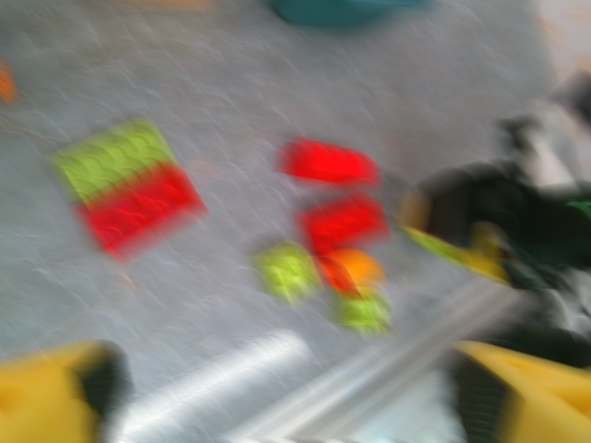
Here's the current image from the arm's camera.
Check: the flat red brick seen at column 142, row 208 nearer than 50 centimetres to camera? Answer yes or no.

Yes.

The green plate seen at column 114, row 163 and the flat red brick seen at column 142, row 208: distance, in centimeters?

Straight line: 3.4 centimetres.

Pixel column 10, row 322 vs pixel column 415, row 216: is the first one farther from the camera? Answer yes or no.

No.

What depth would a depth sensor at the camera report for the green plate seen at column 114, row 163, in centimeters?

Depth: 24.6 centimetres.

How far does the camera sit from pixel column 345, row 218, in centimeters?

The camera is 32.5 centimetres from pixel column 345, row 218.

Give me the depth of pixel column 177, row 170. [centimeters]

Close to 25.3 centimetres.

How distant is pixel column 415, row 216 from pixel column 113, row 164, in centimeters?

It comes to 22.9 centimetres.

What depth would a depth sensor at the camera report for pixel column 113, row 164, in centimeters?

Looks like 24.6 centimetres.

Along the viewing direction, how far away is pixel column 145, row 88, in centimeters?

Approximately 27.0 centimetres.

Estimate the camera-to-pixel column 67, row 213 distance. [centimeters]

About 23.9 centimetres from the camera.

